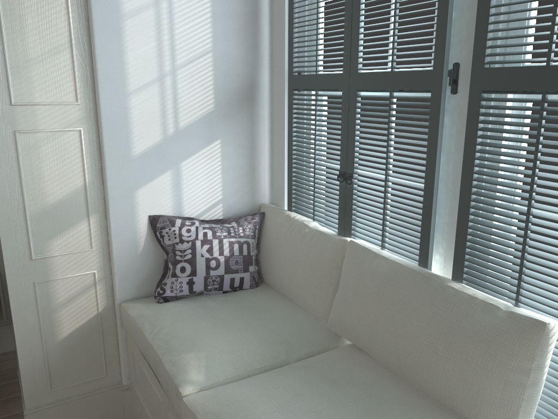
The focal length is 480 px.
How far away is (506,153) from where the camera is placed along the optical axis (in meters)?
1.28

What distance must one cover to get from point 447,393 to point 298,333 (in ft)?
1.96

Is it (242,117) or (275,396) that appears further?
(242,117)

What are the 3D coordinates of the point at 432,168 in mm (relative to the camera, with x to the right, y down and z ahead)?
(473, -127, 1490)

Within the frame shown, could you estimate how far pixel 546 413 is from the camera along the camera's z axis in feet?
4.17

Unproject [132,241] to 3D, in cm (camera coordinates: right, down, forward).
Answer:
(-64, 14, 210)

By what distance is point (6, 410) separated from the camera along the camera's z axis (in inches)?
92.6

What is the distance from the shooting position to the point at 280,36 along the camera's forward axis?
85.8 inches

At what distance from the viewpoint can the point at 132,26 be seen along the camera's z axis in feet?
6.30

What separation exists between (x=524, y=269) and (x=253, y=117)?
1.39 meters

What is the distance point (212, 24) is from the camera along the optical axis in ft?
6.83

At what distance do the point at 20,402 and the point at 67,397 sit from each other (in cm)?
46

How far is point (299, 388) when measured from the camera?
1466 mm

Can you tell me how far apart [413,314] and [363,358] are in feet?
0.93

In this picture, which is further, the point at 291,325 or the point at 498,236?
the point at 291,325

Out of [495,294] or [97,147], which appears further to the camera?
[97,147]

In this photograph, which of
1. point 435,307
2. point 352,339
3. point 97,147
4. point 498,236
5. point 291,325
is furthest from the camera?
point 97,147

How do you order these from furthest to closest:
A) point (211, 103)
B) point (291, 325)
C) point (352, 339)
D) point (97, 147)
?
point (211, 103)
point (97, 147)
point (291, 325)
point (352, 339)

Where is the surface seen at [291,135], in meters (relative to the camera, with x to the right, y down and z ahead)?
(0.05, -0.33, 2.17)

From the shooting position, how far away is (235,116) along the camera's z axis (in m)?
2.23

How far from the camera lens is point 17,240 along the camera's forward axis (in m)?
1.90

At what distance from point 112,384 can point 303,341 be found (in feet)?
3.38

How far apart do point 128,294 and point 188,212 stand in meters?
0.45
